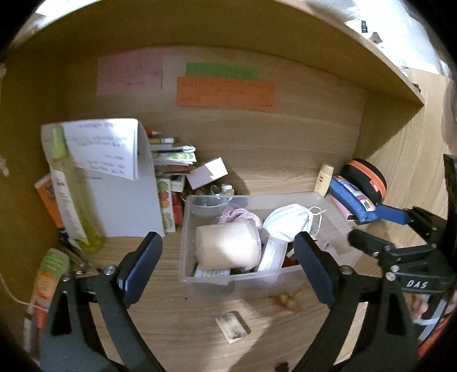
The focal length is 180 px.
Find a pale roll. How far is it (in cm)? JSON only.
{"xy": [228, 247], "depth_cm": 17.9}
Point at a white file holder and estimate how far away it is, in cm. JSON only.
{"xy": [126, 206], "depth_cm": 24.8}
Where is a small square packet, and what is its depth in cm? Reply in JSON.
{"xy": [233, 330], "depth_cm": 15.1}
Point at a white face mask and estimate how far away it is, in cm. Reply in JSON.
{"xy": [288, 222], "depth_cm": 24.2}
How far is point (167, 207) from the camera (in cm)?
27.9
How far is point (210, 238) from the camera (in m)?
0.180
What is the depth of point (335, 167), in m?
0.459
